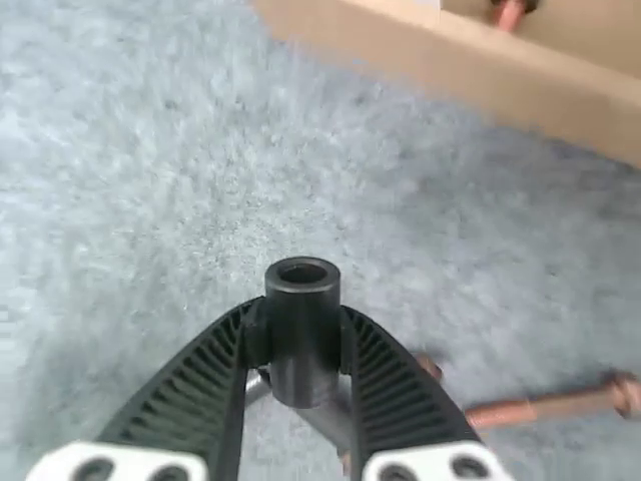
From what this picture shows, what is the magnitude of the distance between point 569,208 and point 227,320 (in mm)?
150

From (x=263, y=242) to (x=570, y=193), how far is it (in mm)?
131

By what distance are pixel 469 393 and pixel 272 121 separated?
0.148 m

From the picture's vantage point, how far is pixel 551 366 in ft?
0.662

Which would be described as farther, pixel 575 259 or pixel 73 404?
pixel 73 404

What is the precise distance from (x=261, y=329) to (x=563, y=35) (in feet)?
0.528

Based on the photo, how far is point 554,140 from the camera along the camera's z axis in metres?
0.186

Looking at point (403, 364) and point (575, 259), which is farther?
point (575, 259)

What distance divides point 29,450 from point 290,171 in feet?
0.618

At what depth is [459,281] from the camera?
0.648 ft

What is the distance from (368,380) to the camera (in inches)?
3.92

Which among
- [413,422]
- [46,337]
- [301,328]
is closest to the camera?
[413,422]

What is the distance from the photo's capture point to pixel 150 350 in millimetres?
209

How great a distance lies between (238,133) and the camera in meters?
0.191

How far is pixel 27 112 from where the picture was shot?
0.193 meters

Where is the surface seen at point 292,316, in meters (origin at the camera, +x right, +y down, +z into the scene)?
(-0.009, 0.019, 0.115)

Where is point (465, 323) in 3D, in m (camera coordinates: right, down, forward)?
(0.060, 0.036, 0.201)

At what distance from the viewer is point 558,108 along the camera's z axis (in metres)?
0.144

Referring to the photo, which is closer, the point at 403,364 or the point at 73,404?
the point at 403,364

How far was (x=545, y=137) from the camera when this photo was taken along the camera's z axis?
0.611ft

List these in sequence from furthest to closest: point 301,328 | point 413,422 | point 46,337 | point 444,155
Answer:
1. point 46,337
2. point 444,155
3. point 301,328
4. point 413,422

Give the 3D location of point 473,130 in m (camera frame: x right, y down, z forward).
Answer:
(0.059, -0.045, 0.187)

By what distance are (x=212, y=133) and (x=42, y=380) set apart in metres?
0.143
